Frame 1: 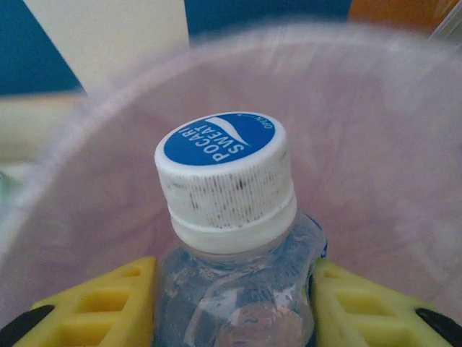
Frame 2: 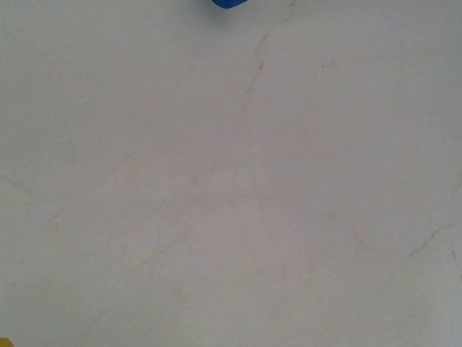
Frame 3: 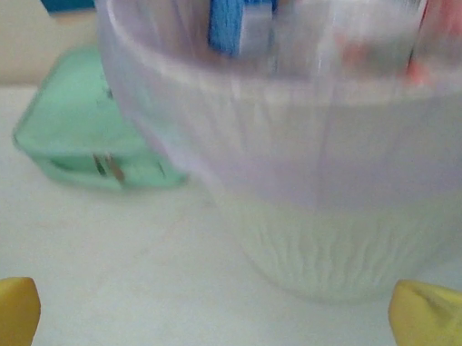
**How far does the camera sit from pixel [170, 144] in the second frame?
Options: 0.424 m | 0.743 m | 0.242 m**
0.242 m

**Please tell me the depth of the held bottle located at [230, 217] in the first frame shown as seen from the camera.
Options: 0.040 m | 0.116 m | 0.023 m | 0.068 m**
0.068 m

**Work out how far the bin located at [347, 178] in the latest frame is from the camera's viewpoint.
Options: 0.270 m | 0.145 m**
0.145 m

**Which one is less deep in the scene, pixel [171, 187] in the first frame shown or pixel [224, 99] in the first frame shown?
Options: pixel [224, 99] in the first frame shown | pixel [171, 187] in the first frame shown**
pixel [171, 187] in the first frame shown

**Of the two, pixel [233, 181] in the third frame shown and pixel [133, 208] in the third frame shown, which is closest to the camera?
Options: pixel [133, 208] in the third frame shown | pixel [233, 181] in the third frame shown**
pixel [233, 181] in the third frame shown

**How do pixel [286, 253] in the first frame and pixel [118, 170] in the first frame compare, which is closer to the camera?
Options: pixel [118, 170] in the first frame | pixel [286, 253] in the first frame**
pixel [286, 253] in the first frame

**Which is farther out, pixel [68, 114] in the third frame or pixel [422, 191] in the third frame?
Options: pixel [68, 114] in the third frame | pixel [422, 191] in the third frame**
pixel [68, 114] in the third frame

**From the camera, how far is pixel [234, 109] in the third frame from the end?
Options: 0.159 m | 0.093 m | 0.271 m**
0.159 m

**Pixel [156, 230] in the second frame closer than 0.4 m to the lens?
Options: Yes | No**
Yes

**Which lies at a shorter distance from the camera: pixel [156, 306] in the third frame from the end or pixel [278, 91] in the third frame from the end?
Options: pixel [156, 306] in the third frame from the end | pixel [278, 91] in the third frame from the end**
pixel [156, 306] in the third frame from the end

